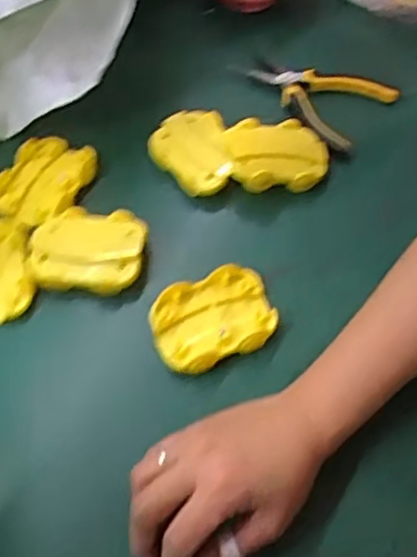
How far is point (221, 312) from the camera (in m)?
0.487
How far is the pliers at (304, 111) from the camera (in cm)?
63.6
